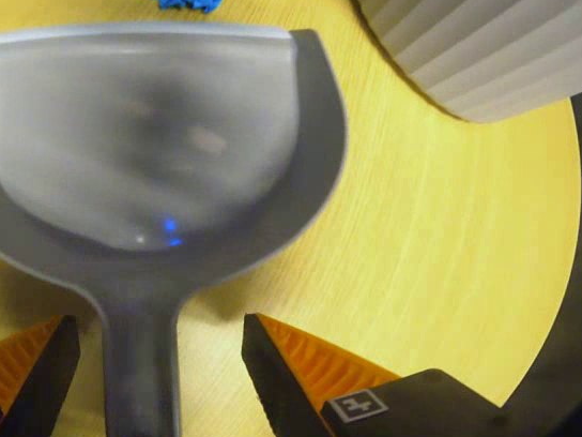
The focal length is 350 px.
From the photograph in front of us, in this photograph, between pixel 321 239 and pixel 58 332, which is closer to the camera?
pixel 58 332

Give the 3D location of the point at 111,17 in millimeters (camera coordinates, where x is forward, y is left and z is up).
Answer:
(157, 100, 143)

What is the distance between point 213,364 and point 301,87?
0.185 meters

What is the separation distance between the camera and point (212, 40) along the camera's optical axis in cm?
16.8

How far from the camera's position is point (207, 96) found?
0.172 meters

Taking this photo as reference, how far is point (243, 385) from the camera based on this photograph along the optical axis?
0.600 ft

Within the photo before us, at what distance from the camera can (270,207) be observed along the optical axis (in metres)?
0.178

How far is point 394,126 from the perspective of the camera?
0.226 metres

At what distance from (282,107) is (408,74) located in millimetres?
115

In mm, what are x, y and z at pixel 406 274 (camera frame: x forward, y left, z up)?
(226, -82, -44)

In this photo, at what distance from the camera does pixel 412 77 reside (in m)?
0.227

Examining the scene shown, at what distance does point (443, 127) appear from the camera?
248 millimetres

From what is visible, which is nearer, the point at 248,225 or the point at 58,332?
the point at 58,332

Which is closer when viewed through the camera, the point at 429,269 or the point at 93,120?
the point at 93,120

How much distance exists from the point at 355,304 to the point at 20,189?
20.9 centimetres

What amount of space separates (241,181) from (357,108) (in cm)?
10.0

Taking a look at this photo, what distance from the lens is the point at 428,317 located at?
238 millimetres
